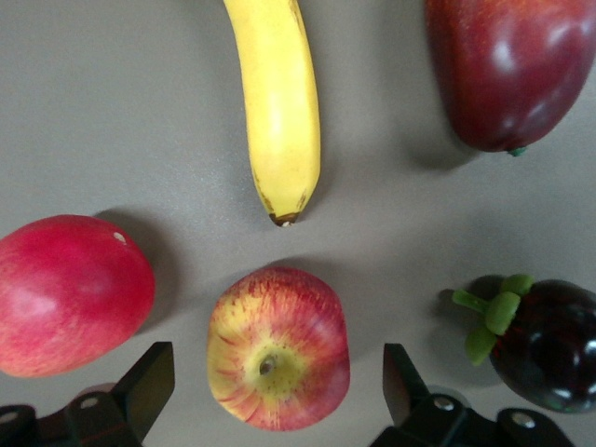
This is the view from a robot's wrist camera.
Question: How far past the fingertips, in the pointing direction, is the banana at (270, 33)?
Answer: approximately 9 millimeters

Question: whats the distance to the apple at (277, 358) from the gripper fingers
Answer: approximately 9 millimeters

Question: How far should the hand move laterally to line up with the banana?
Answer: 3 millimeters to the left

Question: How far above or below the gripper's pointing line does the banana sit in the in-hand camera?
Answer: 149 millimeters up

